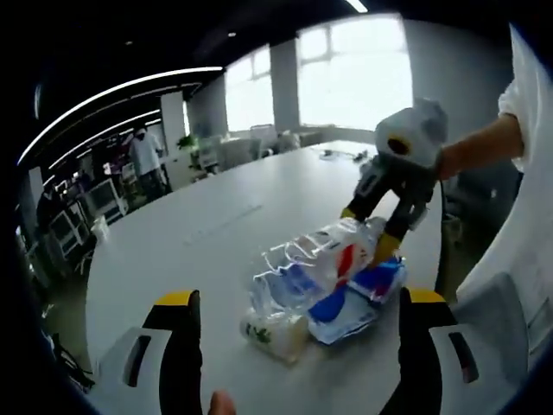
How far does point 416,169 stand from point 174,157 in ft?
10.839

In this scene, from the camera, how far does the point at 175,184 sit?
2.589m

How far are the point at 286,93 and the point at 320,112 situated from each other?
74.5cm

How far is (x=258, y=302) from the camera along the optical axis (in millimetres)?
131

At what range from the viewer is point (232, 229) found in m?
0.520

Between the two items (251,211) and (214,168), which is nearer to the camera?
(251,211)

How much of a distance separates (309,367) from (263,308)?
0.541ft

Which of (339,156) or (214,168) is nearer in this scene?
(339,156)

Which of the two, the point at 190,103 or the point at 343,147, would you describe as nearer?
the point at 343,147

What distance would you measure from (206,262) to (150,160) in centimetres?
248.7

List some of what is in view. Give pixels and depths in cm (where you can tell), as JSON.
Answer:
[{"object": "blue packets", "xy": [359, 294], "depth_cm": 29.1}, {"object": "table", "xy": [173, 251], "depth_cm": 43.6}, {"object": "clear bottle", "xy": [316, 263]}, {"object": "small pale cup", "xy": [272, 328], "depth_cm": 20.1}]

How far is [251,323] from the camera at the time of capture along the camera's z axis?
0.705 ft

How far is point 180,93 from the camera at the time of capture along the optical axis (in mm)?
3727

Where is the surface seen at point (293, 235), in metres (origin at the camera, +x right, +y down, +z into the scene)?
(-0.004, 0.057, 0.478)

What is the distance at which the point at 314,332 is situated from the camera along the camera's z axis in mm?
231

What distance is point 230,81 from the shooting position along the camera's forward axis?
3306 millimetres

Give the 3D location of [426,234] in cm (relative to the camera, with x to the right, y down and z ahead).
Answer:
(37.4, 6.0, 42.3)

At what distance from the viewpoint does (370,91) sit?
1.884m
